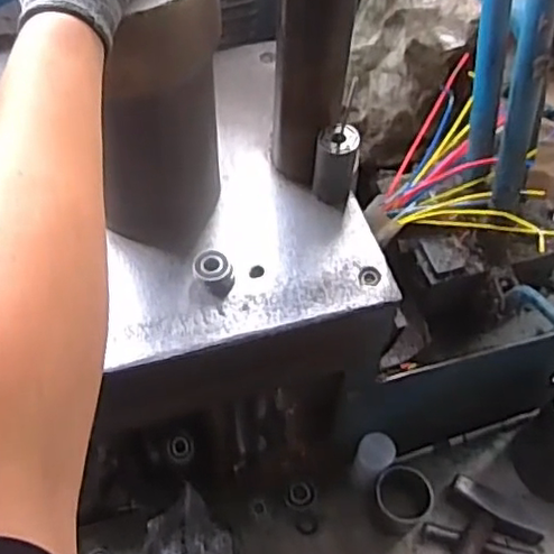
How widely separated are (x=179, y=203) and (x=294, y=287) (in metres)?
0.130

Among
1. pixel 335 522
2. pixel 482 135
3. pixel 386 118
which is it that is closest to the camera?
pixel 482 135

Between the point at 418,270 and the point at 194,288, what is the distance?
0.270m

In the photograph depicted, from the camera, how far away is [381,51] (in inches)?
32.69

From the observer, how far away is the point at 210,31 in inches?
19.81

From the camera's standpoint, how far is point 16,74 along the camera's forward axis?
35.0cm

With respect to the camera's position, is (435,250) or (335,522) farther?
(335,522)

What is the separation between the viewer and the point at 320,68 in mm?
593

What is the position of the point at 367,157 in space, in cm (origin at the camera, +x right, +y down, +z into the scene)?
(10.8, -14.6, 84.2)

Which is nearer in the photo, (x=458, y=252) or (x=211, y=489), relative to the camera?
(x=458, y=252)

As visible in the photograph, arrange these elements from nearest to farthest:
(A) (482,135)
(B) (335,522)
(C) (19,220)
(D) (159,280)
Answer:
1. (C) (19,220)
2. (D) (159,280)
3. (A) (482,135)
4. (B) (335,522)

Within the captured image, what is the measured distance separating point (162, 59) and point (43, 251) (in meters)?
0.248

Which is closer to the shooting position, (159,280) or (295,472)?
(159,280)

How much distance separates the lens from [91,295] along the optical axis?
1.027 ft

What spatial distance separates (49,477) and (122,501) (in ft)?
2.240

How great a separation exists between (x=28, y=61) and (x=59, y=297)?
5.83 inches

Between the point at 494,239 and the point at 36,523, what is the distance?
621 millimetres

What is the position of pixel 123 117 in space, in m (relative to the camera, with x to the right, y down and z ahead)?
(-0.118, -0.123, 0.513)

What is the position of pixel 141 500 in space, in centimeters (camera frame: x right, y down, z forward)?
(-18.2, 29.9, 89.9)

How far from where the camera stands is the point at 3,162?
1.022 feet

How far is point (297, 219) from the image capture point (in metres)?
0.676

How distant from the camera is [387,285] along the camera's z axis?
2.077ft

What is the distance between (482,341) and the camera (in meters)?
0.812
